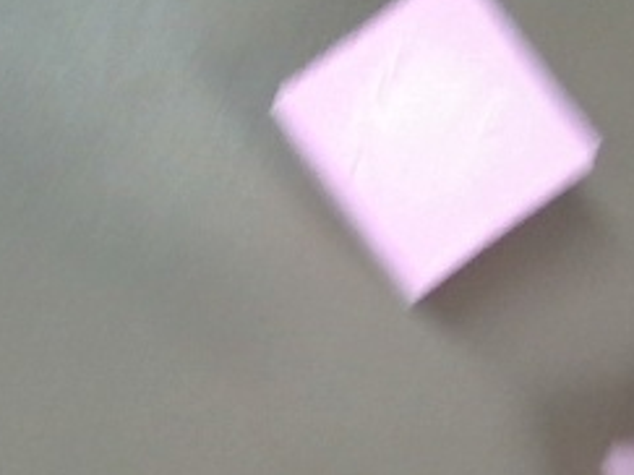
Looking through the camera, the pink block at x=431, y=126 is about ten inches away.
